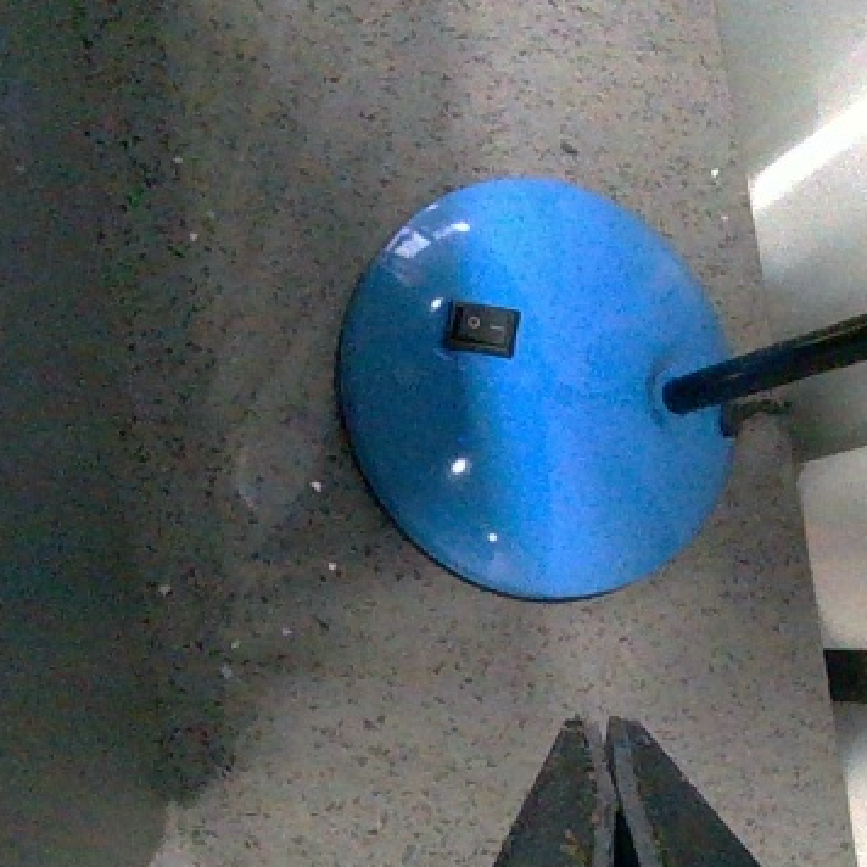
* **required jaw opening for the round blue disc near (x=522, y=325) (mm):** 104
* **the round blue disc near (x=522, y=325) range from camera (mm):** 301
